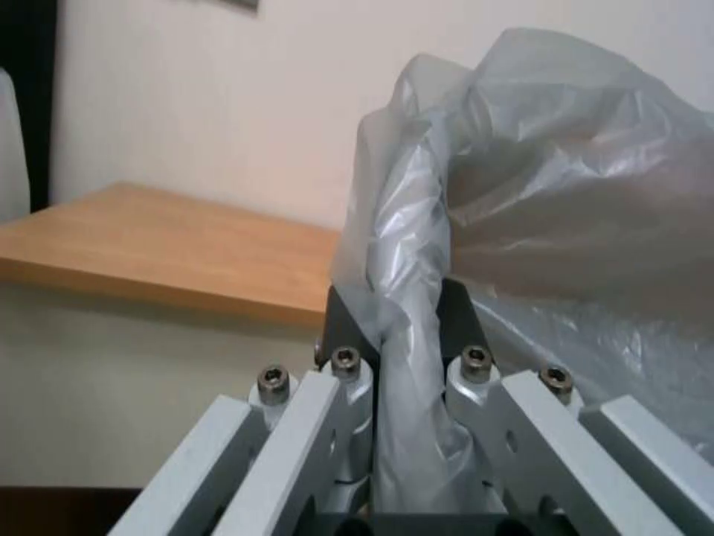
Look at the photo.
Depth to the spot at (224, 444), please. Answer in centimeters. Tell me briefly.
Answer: The spot at (224, 444) sits 7.5 centimeters from the camera.
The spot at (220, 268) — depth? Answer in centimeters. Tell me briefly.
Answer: Seen from the camera, the spot at (220, 268) lies at a depth of 35.2 centimeters.
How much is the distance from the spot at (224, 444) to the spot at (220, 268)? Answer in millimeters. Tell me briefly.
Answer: The real-world distance between the spot at (224, 444) and the spot at (220, 268) is approximately 297 millimeters.
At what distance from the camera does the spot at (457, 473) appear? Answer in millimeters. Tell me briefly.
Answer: The depth of the spot at (457, 473) is 95 millimeters.
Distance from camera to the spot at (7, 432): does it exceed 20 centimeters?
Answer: yes
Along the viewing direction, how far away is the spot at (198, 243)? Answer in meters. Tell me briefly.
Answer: The spot at (198, 243) sits 0.404 meters from the camera.
